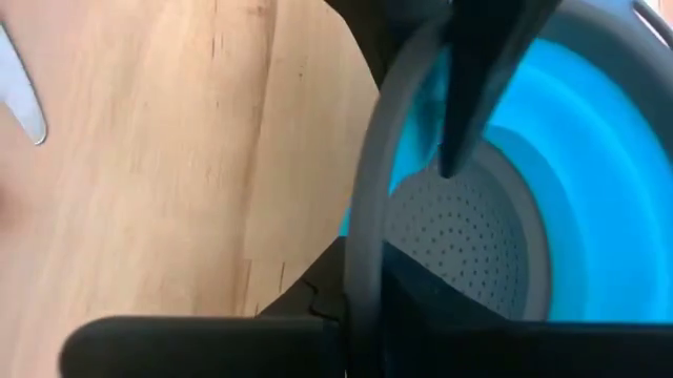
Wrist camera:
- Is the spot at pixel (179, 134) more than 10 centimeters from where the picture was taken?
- yes
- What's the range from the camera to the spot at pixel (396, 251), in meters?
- 0.09 meters
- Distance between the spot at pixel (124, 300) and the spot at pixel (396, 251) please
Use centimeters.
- 14 centimeters
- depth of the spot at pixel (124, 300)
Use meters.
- 0.16 meters
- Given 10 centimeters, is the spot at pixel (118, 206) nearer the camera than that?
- no
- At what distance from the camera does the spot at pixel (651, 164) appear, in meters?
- 0.15 meters
